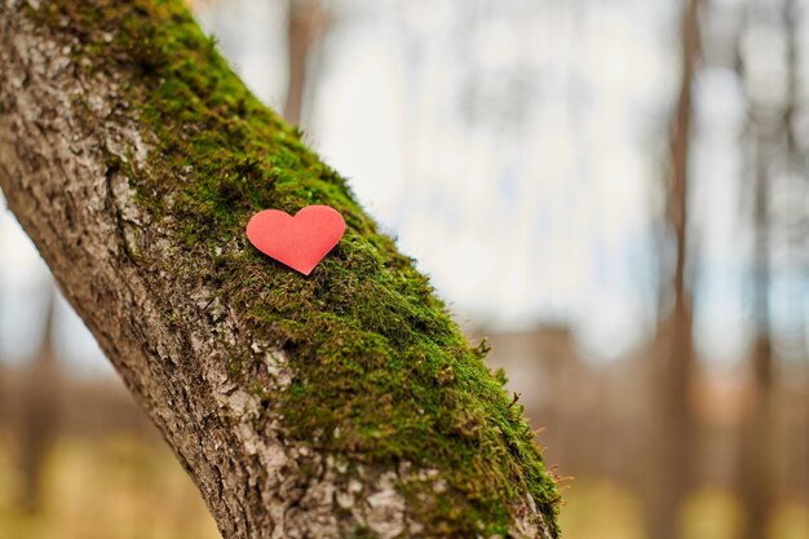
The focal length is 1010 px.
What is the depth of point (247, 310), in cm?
49.1
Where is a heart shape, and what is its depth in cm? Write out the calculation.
Position in the image: (296, 235)
Endpoints: (247, 237), (344, 232)
Size in pixels = √((344 − 247)² + (237 − 232)²) = 97 px
Real size ≈ 4.8 cm
Distance from the camera = focal length × real size / size in pixels = 1010 × 4.8 / 97 = 50.0 cm
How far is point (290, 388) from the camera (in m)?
0.480
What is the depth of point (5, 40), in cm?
53.8
